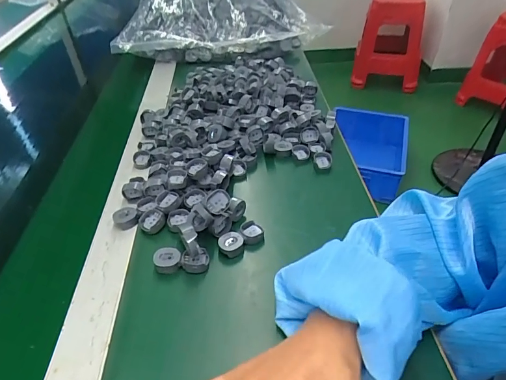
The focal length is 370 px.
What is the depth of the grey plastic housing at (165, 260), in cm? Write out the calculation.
Opposite edges: (152, 260), (180, 260)
Physical span ≈ 3.0 cm
Span in the image = 180 - 152 = 28 px
Depth = focal length * physical span / span in the image = 370 * 3.0 / 28 = 39.6 cm
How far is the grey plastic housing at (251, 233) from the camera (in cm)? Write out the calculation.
Opposite edges: (251, 220), (251, 245)
Physical span ≈ 2.9 cm
Span in the image = 245 - 220 = 25 px
Depth = focal length * physical span / span in the image = 370 * 2.9 / 25 = 42.9 cm
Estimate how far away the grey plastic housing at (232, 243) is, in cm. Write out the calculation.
Opposite edges: (230, 231), (230, 258)
Physical span ≈ 3.0 cm
Span in the image = 258 - 231 = 27 px
Depth = focal length * physical span / span in the image = 370 * 3.0 / 27 = 41.1 cm
